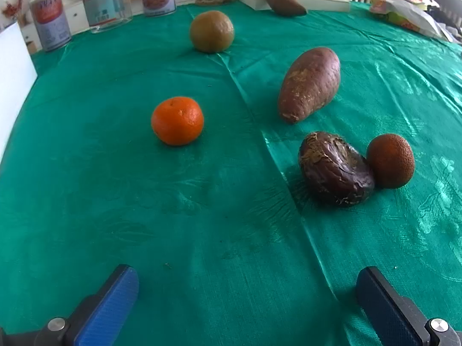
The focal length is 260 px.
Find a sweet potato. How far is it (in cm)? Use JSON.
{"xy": [309, 87], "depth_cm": 16.1}
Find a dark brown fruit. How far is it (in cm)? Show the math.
Position in the image: (335, 172)
Opposite edges: (302, 142), (365, 199)
Span in pixels = √((365 - 302)² + (199 - 142)²) = 85 px
Real span ≈ 4.3 cm
Distance = focal length × real span / span in pixels = 260 × 4.3 / 85 = 13.2 cm
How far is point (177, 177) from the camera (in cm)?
15.0
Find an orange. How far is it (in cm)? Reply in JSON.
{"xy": [176, 122], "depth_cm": 15.0}
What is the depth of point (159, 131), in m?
0.153
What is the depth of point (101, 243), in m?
0.123
